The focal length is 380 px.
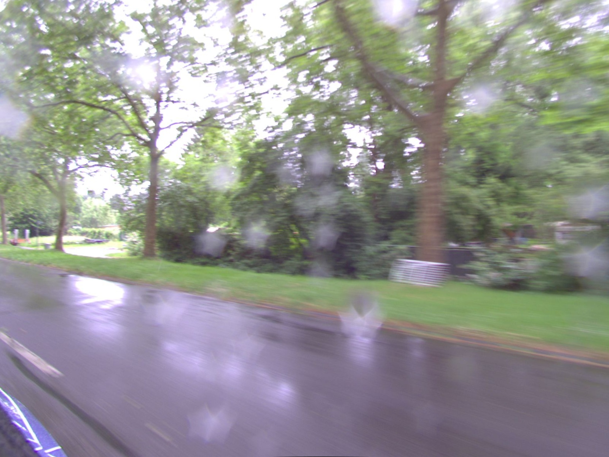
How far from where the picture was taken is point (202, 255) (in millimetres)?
26562

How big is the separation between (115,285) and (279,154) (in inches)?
457

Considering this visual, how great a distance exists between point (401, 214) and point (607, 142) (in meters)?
22.0

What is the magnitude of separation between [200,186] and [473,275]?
1732cm

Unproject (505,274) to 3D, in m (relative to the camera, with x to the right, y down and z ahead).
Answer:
(7.21, 1.58, 13.28)

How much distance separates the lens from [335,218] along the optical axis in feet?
54.0

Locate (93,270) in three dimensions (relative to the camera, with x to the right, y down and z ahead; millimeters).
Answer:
(-7660, 1470, 14204)

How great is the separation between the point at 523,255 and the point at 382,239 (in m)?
7.54

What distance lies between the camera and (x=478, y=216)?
19.5 meters

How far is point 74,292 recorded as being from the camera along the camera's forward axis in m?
10.0

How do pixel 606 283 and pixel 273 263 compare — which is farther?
pixel 273 263

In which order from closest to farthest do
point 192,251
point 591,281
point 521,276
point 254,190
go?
point 591,281 < point 521,276 < point 254,190 < point 192,251

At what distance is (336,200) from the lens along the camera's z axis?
681 inches

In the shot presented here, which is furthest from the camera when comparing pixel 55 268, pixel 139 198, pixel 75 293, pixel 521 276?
pixel 139 198

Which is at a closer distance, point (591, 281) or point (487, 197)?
point (591, 281)

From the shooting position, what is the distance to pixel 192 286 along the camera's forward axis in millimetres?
9448

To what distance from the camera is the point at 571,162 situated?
972 inches

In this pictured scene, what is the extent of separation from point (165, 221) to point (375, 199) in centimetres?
1721

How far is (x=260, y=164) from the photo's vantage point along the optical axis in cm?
2321

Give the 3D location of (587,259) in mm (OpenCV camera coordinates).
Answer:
(8499, 902, 11008)

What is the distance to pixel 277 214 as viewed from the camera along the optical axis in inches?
835

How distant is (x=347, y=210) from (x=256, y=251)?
8.35m
